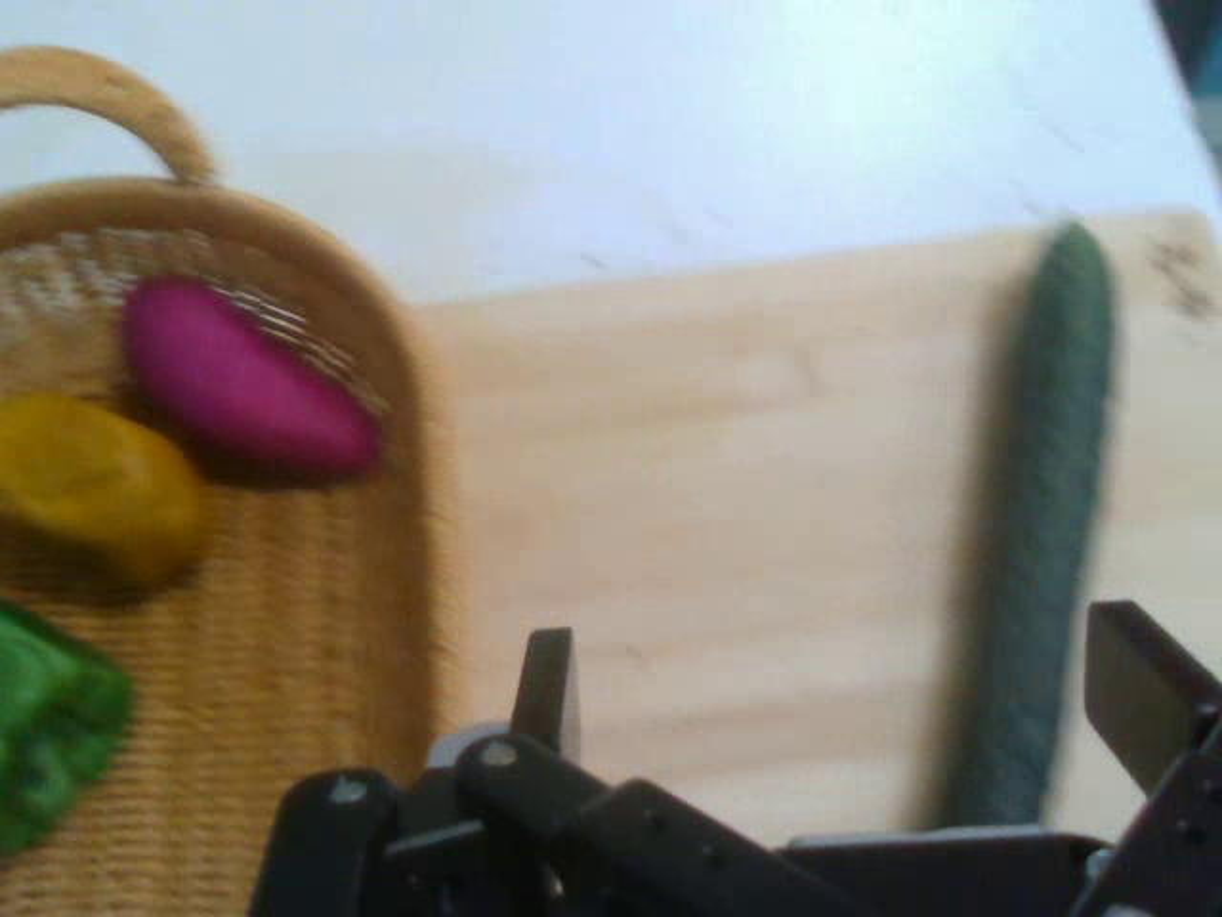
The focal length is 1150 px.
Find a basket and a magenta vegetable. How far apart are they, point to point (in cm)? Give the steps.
Basket: at (302, 654), depth ~ 41.5 cm
Magenta vegetable: at (235, 386), depth ~ 41.7 cm
Gap in the image plane ~ 9.9 cm
Depth gap = 41.7 - 41.5 = 0.2 cm
Distance = sqrt(gap in the image plane**2 + depth gap**2) = sqrt(9.9**2 + 0.2**2) = 9.9 cm
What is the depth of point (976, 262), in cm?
48.7
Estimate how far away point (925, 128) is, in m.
0.53
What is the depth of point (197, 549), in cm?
41.5
